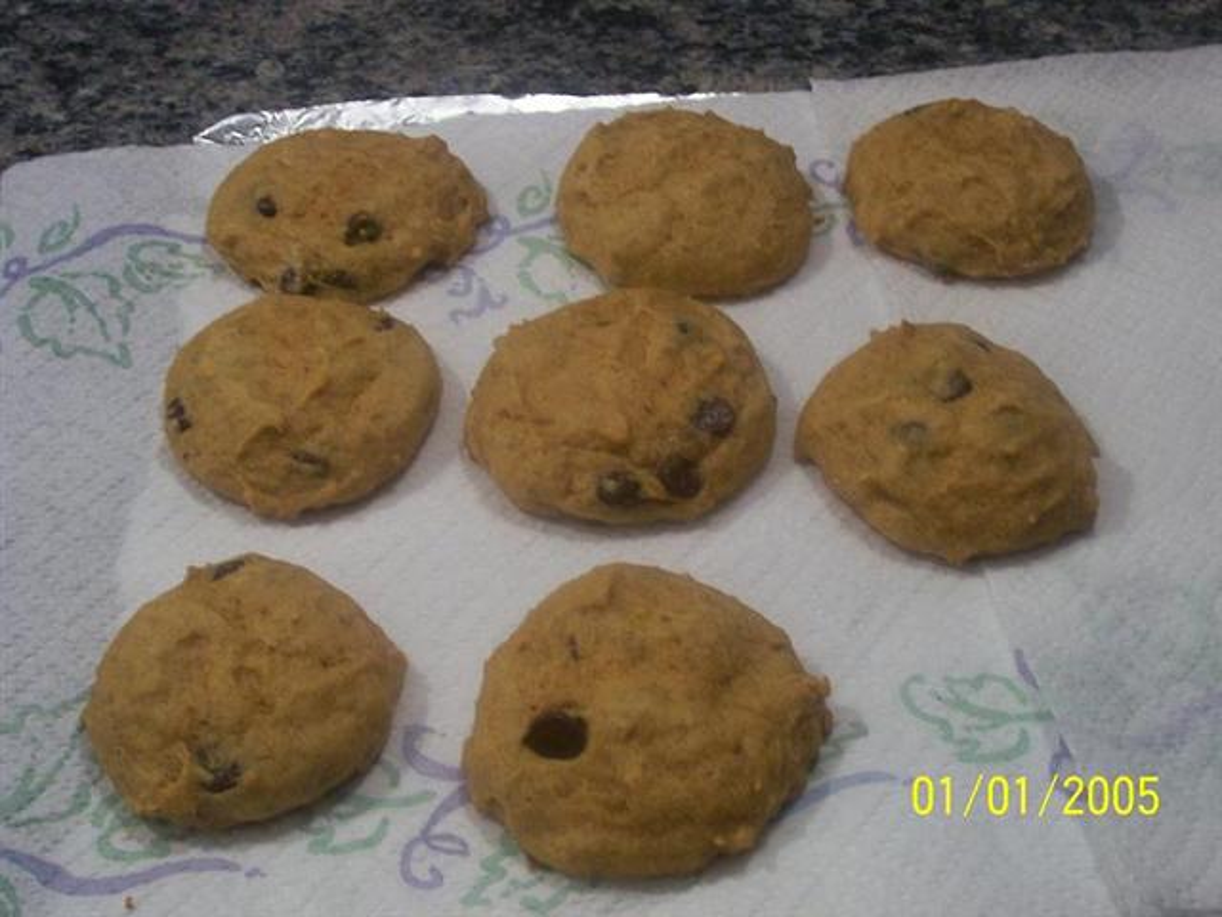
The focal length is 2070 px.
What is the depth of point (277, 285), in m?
0.486
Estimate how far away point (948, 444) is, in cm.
43.9
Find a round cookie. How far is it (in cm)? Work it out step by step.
Pixel: (642, 725)
Edge pixels: (463, 759), (829, 690)
Apparent size = sqrt((829 - 463)^2 + (759 - 690)^2) = 372 px
Physical size ≈ 7.2 cm
Distance = focal length * physical size / apparent size = 2070 * 7.2 / 372 = 40.1 cm
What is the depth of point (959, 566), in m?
0.443
